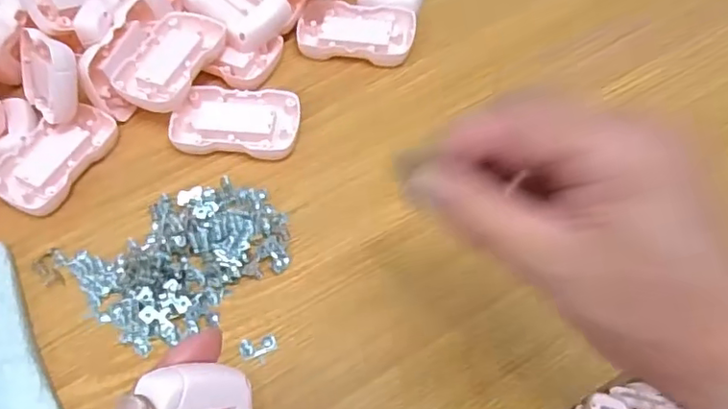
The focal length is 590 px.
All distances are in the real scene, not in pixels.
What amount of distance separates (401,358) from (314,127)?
0.177 metres

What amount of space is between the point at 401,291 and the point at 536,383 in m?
0.085

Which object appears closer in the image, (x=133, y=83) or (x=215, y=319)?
(x=215, y=319)

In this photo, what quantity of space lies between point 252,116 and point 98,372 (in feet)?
0.644

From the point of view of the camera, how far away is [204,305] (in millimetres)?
333

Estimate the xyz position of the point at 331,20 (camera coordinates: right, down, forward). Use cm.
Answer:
(-2.6, -14.4, 46.2)

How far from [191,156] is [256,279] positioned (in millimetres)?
110

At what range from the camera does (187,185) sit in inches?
15.03

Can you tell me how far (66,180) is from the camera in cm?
37.4

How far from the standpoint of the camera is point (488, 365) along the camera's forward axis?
0.326 m

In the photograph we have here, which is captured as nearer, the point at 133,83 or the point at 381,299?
the point at 381,299

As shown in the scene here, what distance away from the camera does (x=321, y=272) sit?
13.94 inches

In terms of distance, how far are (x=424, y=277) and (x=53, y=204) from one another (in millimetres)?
247

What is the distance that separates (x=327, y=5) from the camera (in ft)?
1.561

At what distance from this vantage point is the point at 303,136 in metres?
0.412

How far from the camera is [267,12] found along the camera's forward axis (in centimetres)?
43.4

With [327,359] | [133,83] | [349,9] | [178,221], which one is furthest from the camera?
[349,9]

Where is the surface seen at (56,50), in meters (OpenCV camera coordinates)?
(-0.202, -0.102, 0.362)

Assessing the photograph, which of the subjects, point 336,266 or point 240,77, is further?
point 240,77

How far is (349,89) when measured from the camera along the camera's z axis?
44.6cm

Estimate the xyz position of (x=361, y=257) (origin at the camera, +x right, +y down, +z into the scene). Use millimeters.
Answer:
(-2, 32, 360)

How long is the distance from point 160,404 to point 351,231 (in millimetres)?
175

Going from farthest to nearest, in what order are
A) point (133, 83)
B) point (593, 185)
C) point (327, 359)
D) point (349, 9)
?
1. point (349, 9)
2. point (133, 83)
3. point (327, 359)
4. point (593, 185)
